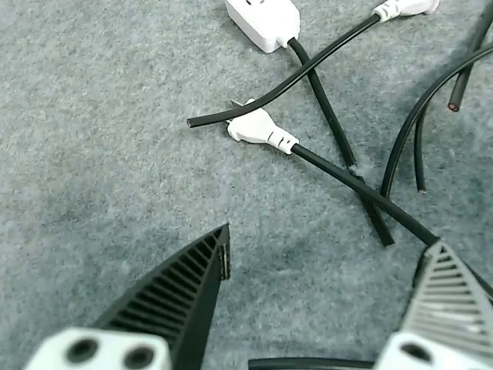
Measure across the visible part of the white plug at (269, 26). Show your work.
Physical size ≈ 3.9 cm
Edges: (239, 26), (299, 26)
Size in the image = 299 - 239 = 60 px
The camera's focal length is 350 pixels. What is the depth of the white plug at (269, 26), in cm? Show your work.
Distance from the camera = focal length · physical size / size in the image = 350 · 3.9 / 60 = 22.8 cm
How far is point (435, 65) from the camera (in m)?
0.193
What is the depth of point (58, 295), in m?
0.193
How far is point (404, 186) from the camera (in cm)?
17.3
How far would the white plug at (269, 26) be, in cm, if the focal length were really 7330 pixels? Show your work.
Distance from the camera = focal length · physical size / size in the image = 7330 · 3.9 / 60 = 476.4 cm
